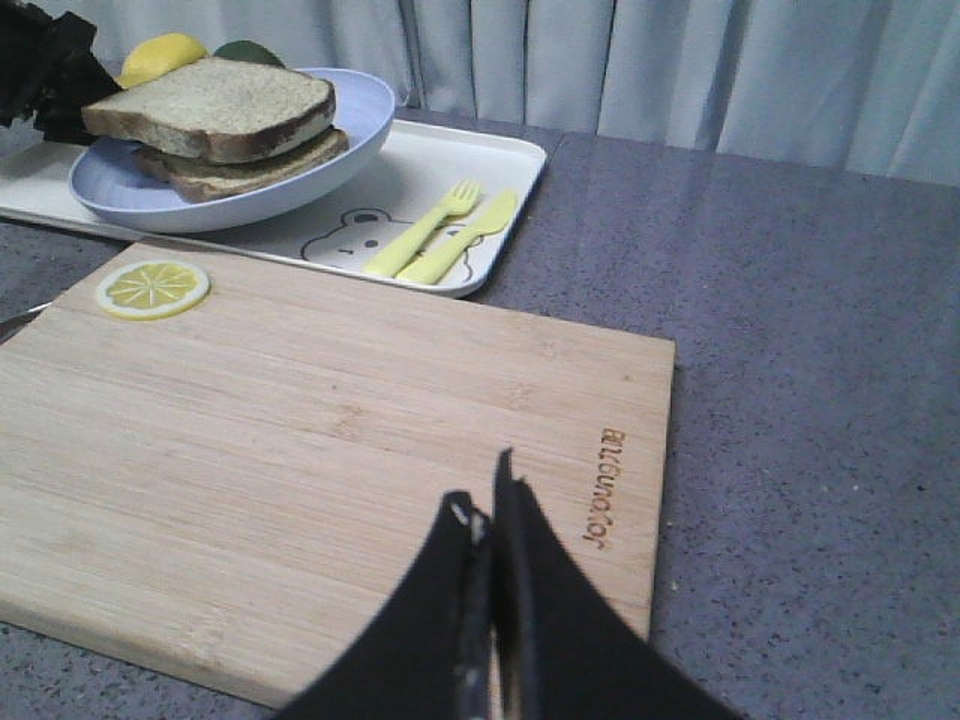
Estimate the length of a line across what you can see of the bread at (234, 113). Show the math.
True size ≈ 14.7 cm
Edge pixels: (112, 95), (326, 127)
Apparent size = √((326 - 112)² + (127 - 95)²) = 216 px
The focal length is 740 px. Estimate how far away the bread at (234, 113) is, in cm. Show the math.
Depth = focal length · true size / apparent size = 740 · 14.7 / 216 = 50.4 cm
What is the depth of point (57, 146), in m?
0.602
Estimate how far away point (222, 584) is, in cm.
26.6
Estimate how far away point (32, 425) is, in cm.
32.5
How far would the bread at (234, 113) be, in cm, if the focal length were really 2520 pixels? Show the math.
Depth = focal length · true size / apparent size = 2520 · 14.7 / 216 = 171.5 cm
